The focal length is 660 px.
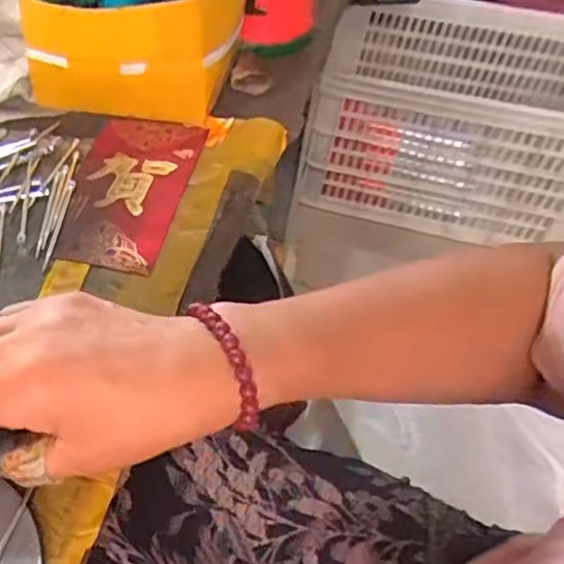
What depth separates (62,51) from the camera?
0.500 metres

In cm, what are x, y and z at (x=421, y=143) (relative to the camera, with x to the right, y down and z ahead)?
(23.0, -24.1, 127.8)

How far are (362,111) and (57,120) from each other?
0.780 meters

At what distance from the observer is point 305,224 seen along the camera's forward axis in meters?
1.322

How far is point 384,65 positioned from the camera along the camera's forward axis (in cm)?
153.0

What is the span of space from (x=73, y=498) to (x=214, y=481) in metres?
0.143

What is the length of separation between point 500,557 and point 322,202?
3.172 feet

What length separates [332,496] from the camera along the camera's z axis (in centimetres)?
47.2

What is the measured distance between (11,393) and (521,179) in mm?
1140

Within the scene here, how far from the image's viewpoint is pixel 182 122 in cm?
54.0

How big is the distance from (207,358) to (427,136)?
1.051m

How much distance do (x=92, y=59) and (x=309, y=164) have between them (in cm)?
82.6

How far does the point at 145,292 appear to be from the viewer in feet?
1.364

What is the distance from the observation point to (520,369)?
387 millimetres

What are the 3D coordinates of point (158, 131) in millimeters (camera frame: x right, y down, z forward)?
(-103, -120, 530)

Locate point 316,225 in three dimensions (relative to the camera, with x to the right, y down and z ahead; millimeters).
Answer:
(53, -105, 1333)

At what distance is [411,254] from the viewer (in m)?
1.367

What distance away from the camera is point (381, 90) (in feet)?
3.950
